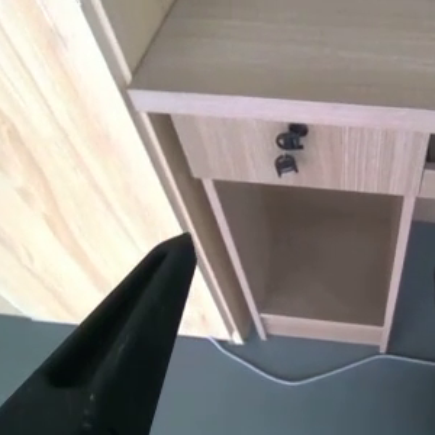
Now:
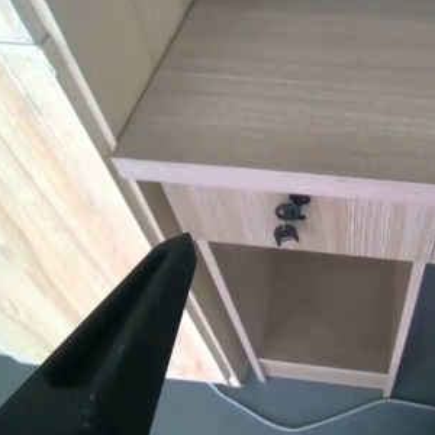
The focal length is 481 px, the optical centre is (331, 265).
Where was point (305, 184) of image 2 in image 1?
[302, 112]
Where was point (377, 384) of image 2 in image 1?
[374, 340]
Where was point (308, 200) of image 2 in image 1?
[305, 131]
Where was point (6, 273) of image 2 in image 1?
[24, 218]
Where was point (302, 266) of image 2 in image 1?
[301, 228]
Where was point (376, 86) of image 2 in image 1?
[367, 29]
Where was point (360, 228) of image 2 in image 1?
[353, 160]
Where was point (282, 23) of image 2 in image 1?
out of view
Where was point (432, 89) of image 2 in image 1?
[419, 31]
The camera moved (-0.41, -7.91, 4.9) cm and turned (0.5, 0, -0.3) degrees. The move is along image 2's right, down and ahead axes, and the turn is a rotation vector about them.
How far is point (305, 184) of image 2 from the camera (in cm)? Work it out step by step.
Match in image 1: (302, 112)
Lens distortion: small
Without the rotation = (302, 112) rotated by (-0.5, 0, 0.3) degrees = (303, 116)
Disparity in y = 116 − 184 = -68 px
Pixels from centre = 116 − 265 = -149 px
Depth = (focal length × move down − pixels from centre × move ahead) ÷ disparity = (481 × (-7.91) − (-149) × 4.9) ÷ (-68) = (-3804.71 − (-730.1)) ÷ (-68) = -3074.61 ÷ (-68) = 45.2 cm
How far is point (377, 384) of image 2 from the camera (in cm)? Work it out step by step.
Match in image 1: (374, 340)
Lens distortion: small
Without the rotation = (374, 340) rotated by (-0.5, 0, 0.3) degrees = (374, 345)
Disparity in y = 345 − 384 = -39 px
Pixels from centre = 345 − 265 = 80 px
Depth = (focal length × move down − pixels from centre × move ahead) ÷ disparity = (481 × (-7.91) − 80 × 4.9) ÷ (-39) = (-3804.71 − 392) ÷ (-39) = -4196.71 ÷ (-39) = 107.6 cm
